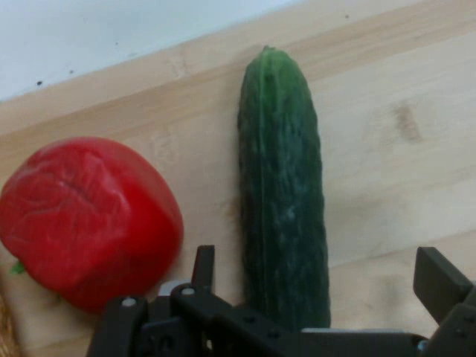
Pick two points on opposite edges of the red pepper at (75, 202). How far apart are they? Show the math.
True size ≈ 7.7 cm
Endpoints: (33, 154), (150, 288)
Size in pixels = √((150 - 33)² + (288 - 154)²) = 178 px
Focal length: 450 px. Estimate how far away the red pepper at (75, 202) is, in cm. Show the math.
Depth = focal length · true size / size in pixels = 450 · 7.7 / 178 = 19.5 cm
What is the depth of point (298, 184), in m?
0.20
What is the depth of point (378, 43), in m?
0.24
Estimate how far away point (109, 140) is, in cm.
20.8
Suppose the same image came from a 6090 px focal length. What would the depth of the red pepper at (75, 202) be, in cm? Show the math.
Depth = focal length · true size / size in pixels = 6090 · 7.7 / 178 = 263.4 cm
